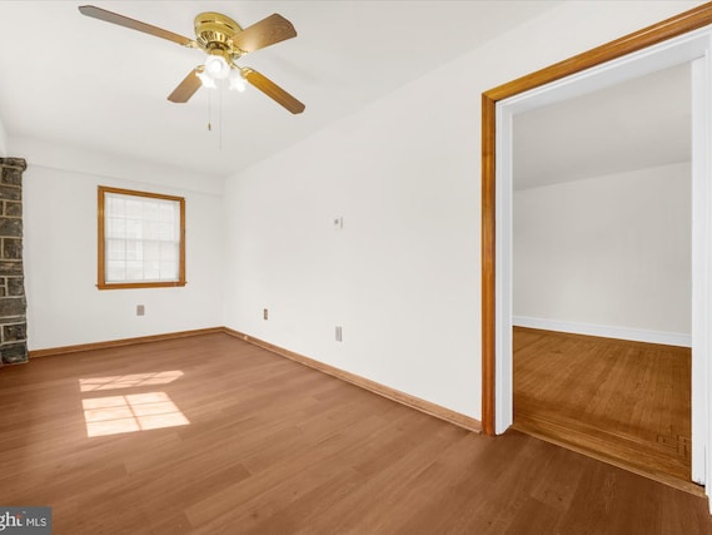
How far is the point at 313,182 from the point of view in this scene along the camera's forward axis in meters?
3.42

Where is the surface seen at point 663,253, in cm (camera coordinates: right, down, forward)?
(409, -18, 410)

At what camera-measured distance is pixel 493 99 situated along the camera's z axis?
1956 mm

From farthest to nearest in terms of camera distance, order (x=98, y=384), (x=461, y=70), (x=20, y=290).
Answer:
(x=20, y=290) → (x=98, y=384) → (x=461, y=70)

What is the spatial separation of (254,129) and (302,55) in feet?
4.52

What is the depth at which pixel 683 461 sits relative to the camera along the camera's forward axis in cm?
165

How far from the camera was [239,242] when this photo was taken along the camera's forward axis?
4783 millimetres

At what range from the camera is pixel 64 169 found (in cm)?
393

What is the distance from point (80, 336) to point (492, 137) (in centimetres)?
499

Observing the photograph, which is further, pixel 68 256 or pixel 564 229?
pixel 564 229

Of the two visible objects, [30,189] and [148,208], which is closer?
[30,189]

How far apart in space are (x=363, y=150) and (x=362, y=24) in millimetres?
1061

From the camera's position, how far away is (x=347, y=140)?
9.89ft

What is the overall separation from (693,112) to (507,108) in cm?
87

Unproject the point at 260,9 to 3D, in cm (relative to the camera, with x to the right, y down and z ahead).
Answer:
(-51, -141, 176)

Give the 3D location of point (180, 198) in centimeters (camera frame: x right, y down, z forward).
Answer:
(-258, -102, 481)

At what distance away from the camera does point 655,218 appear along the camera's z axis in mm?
4153

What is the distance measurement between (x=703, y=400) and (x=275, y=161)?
13.6 feet

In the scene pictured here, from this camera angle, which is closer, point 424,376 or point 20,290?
point 424,376

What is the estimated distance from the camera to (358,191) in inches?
114

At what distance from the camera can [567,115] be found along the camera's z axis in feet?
8.93

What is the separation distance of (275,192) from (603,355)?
4.37m

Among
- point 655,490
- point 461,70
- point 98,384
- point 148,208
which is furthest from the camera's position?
point 148,208
